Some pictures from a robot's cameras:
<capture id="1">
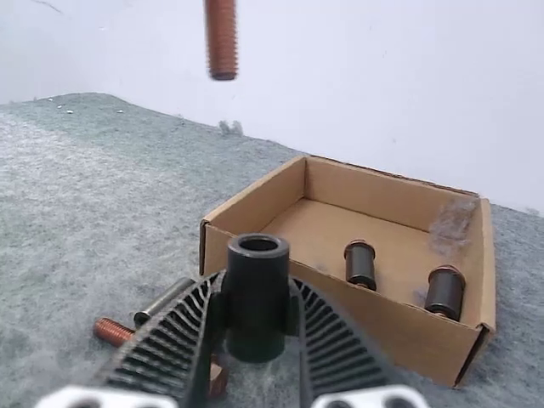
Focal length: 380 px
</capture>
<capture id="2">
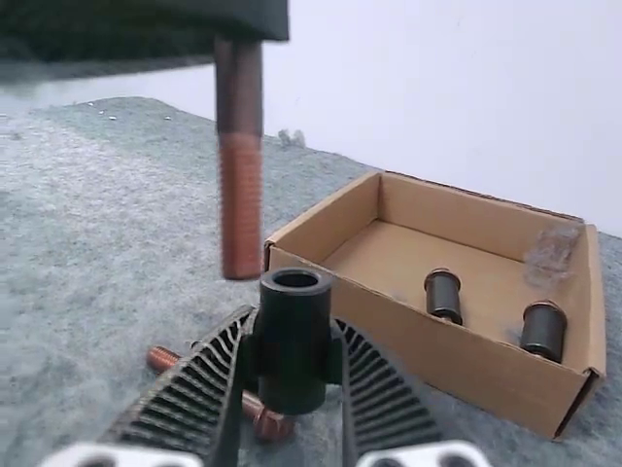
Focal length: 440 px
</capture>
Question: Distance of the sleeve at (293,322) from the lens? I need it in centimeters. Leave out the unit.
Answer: 11.4

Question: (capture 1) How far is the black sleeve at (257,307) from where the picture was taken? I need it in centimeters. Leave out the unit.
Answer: 11.3

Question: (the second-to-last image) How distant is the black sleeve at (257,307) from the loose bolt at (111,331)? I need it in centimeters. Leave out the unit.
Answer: 11.8

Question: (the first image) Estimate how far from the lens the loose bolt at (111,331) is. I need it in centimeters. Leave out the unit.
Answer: 19.6

